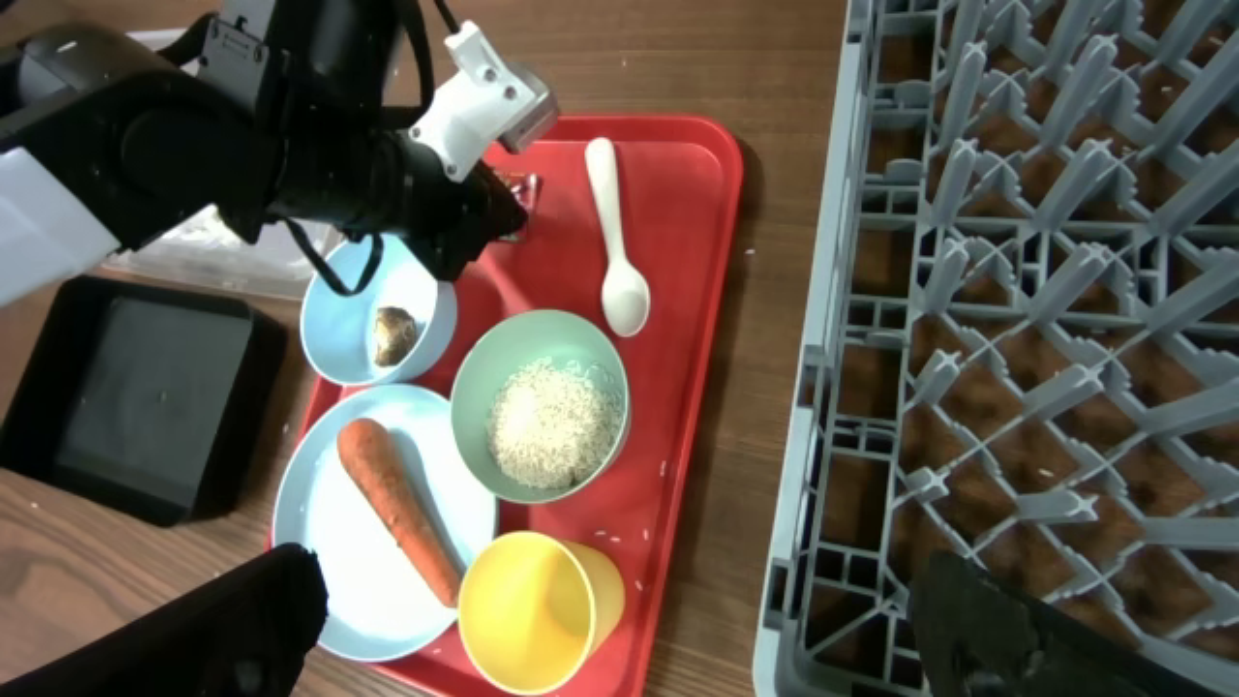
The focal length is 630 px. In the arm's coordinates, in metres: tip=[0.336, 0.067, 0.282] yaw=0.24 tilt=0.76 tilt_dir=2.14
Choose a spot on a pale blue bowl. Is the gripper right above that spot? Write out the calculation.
Pale blue bowl: pixel (337, 318)
Going straight down, the gripper lands at: (764, 543)
Offset right in the picture ≈ -0.294 m
Offset up in the picture ≈ 0.155 m
Picture right, in the arm's axes = (cos(yaw), sin(yaw)) = (cos(0.24), sin(0.24)) = (0.971, 0.238)
Picture up, in the arm's axes = (-sin(yaw), cos(yaw)) = (-0.238, 0.971)
Move = offset right × picture right + offset up × picture up = -0.294 × (0.971, 0.238) + 0.155 × (-0.238, 0.971) = (-0.322, 0.081) m
New position = tip + move = (0.336, 0.067) + (-0.322, 0.081) = (0.014, 0.148) m
Distance to move = √((-0.322)² + 0.081²) = 0.332 m
Lined up (within 0.02 m)? 0.332 ≥ 0.02, so no
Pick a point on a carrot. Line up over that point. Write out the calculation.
Carrot: pixel (362, 442)
Going straight down, the gripper lands at: (764, 543)
Offset right in the picture ≈ -0.260 m
Offset up in the picture ≈ 0.064 m
Picture right, in the arm's axes = (cos(yaw), sin(yaw)) = (cos(0.24), sin(0.24)) = (0.971, 0.238)
Picture up, in the arm's axes = (-sin(yaw), cos(yaw)) = (-0.238, 0.971)
Move = offset right × picture right + offset up × picture up = -0.260 × (0.971, 0.238) + 0.064 × (-0.238, 0.971) = (-0.268, 0.000) m
New position = tip + move = (0.336, 0.067) + (-0.268, 0.000) = (0.068, 0.067) m
Distance to move = √((-0.268)² + 0.000²) = 0.268 m
Lined up before moving (within 0.02 m)? 0.268 ≥ 0.02, so no
